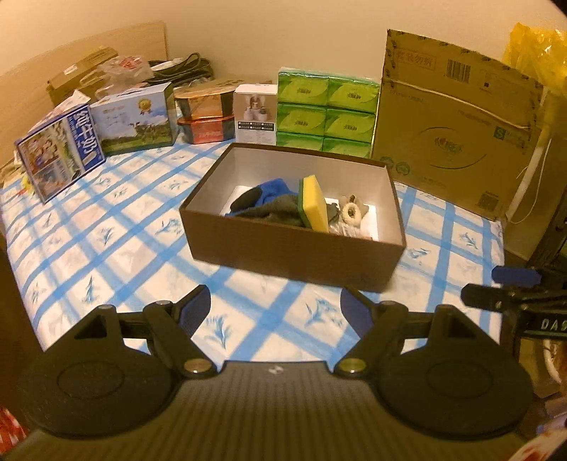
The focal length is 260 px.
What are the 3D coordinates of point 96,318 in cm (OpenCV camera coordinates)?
(-6.5, 3.4, 7.6)

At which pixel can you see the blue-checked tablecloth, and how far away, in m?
(106, 233), 0.501 m

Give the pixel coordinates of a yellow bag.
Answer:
[535,49]

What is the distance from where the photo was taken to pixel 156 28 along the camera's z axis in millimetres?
1285

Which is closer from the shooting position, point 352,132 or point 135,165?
point 352,132

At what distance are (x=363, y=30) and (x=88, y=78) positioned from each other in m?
1.290

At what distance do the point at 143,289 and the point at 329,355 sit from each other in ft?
1.053

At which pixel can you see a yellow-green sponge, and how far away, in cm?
[313, 201], 43.7 cm

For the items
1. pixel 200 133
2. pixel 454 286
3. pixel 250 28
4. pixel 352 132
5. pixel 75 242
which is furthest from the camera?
pixel 250 28

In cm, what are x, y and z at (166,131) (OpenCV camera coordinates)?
(-35.7, -30.8, 77.9)

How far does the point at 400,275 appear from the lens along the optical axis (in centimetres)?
43.4

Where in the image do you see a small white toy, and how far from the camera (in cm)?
[351, 213], 52.4 cm

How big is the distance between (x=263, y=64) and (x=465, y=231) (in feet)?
3.980

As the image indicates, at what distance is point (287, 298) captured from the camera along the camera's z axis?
40.7 centimetres

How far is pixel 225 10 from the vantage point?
1.075 metres

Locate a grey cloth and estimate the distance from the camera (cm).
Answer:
(276,210), 43.8 cm

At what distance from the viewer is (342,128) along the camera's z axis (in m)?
0.648

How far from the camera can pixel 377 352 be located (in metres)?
0.066

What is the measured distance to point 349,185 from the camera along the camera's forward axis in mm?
558

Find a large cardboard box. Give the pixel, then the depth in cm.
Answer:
[457, 124], 46.9 cm

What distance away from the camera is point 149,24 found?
48.07 inches

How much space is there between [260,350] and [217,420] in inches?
12.90

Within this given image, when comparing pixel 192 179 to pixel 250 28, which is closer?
pixel 192 179
